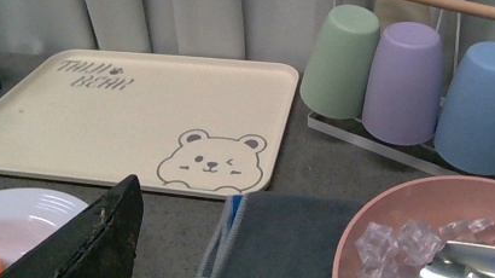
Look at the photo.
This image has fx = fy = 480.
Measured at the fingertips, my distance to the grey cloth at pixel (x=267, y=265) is 13 inches.
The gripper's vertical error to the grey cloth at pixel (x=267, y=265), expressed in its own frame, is 11 inches down.
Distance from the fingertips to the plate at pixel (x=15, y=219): 17 inches.
